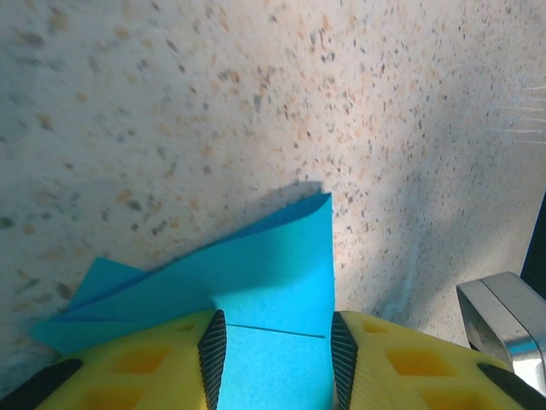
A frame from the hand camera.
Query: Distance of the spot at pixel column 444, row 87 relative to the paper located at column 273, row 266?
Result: around 131 millimeters
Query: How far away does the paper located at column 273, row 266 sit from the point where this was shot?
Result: around 103 millimeters
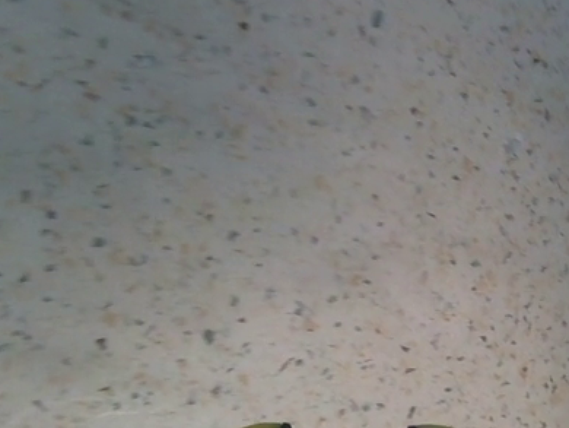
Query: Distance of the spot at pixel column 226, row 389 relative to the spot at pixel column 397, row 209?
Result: around 75 millimeters
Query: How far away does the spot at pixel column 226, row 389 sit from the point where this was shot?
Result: around 163 millimeters
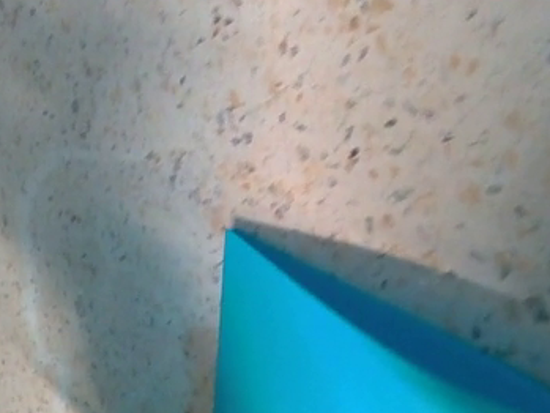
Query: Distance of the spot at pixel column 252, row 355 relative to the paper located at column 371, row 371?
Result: around 38 millimeters
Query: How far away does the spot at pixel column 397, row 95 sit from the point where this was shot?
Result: around 114 millimeters
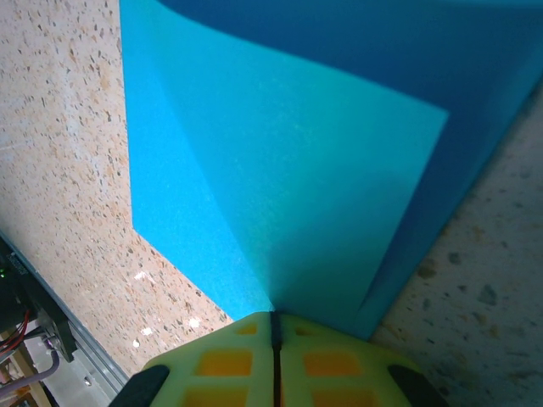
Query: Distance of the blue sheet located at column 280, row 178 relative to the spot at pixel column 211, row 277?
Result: around 50 millimeters
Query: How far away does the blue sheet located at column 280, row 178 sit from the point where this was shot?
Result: around 73 millimeters
